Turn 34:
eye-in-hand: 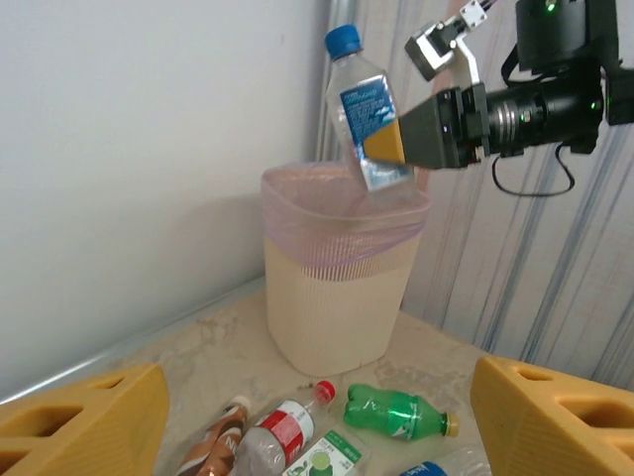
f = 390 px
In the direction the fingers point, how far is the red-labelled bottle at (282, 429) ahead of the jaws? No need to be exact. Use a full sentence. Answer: Moving straight along its axis, the tool tip reaches the level of the red-labelled bottle at (282, 429) after 253 mm.
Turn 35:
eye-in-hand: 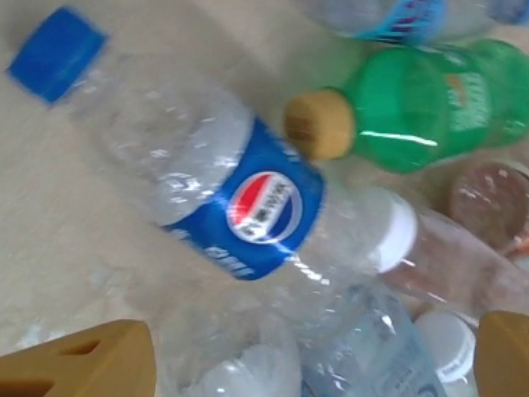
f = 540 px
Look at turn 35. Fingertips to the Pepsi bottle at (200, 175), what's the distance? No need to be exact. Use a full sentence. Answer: The gap between the jaw tips and the Pepsi bottle at (200, 175) is about 99 mm.
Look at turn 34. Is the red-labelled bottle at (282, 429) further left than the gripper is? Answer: Yep
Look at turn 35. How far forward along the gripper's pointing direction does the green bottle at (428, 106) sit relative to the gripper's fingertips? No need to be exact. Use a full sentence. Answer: The forward offset of the green bottle at (428, 106) from the gripper's fingertips along the tool axis is 158 mm.
